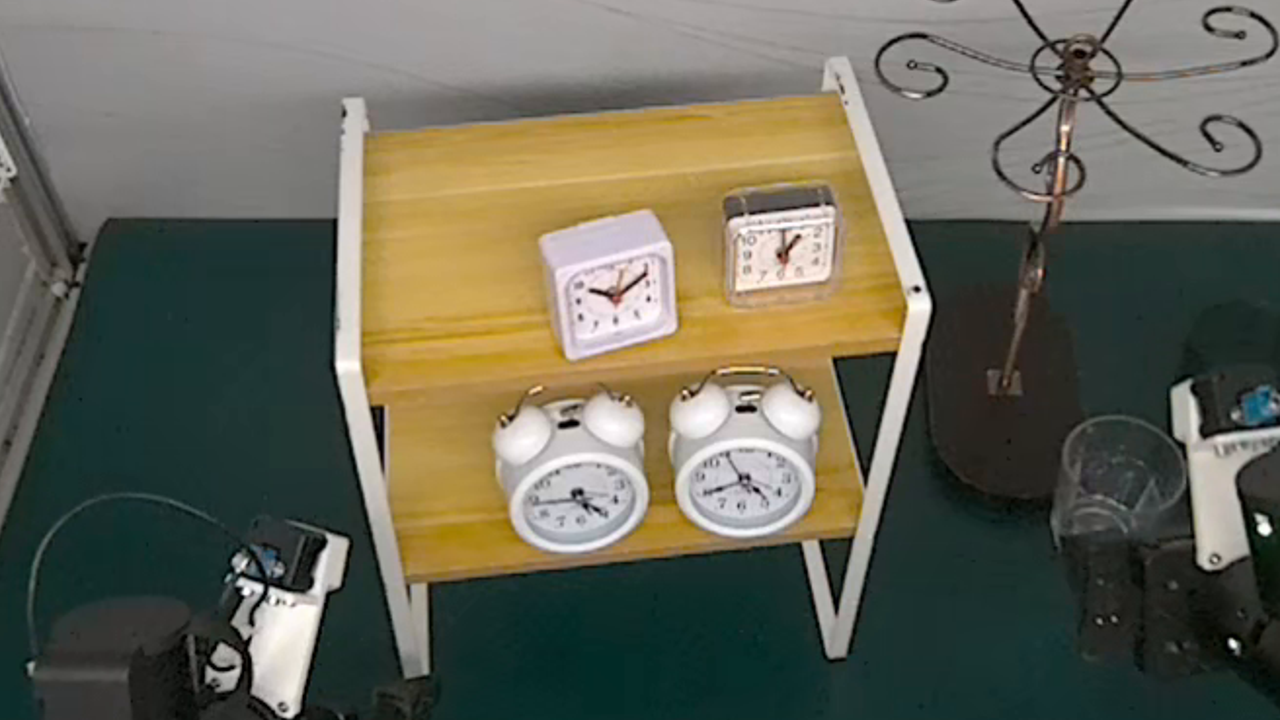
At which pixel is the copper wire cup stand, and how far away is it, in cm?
(1003, 358), 109.2 cm
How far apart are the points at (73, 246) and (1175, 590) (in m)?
0.979
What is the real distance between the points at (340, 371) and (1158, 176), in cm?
47.8
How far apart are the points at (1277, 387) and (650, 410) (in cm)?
32.6
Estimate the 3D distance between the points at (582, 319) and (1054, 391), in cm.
52.5
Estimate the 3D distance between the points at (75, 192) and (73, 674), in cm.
74.9
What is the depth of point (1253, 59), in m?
0.883
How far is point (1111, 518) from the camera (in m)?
1.053
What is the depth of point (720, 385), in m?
0.800
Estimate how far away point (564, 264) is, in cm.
67.7
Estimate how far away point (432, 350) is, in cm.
72.1
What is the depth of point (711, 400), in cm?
79.4
